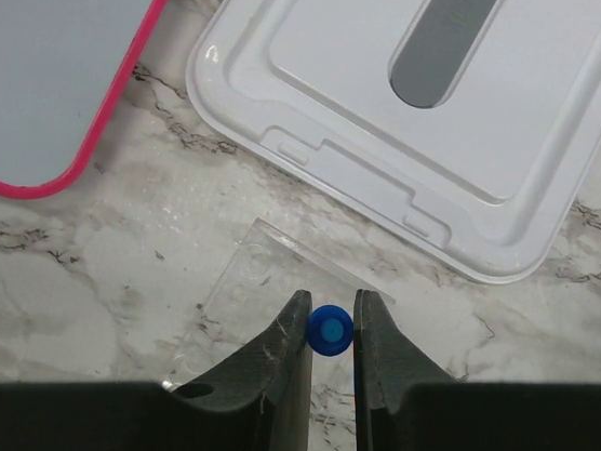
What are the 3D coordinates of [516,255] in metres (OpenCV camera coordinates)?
(0.113, 0.016, 0.233)

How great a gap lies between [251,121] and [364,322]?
154 millimetres

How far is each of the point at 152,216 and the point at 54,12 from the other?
9.7 centimetres

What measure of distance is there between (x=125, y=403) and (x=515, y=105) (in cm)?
25.8

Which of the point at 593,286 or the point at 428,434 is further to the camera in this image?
the point at 593,286

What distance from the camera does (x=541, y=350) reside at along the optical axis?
0.802 feet

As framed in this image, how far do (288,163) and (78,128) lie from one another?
3.80 inches

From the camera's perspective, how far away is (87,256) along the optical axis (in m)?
0.248

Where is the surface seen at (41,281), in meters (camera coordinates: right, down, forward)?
(-0.126, 0.028, 0.247)

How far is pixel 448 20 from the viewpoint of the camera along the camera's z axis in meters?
0.247

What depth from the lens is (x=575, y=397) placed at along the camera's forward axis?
3.1 centimetres

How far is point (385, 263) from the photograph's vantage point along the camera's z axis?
0.817ft

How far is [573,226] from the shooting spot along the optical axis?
0.252m

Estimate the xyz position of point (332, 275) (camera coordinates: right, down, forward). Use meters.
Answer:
(0.018, 0.026, 0.248)

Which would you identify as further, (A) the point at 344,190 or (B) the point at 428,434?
(A) the point at 344,190

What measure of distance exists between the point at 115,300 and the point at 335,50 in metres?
0.169

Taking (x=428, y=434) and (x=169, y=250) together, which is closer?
(x=428, y=434)

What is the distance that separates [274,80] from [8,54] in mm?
110

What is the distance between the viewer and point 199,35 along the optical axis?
26.0 centimetres

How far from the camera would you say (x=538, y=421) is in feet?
0.100

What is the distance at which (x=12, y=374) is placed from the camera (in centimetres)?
24.2
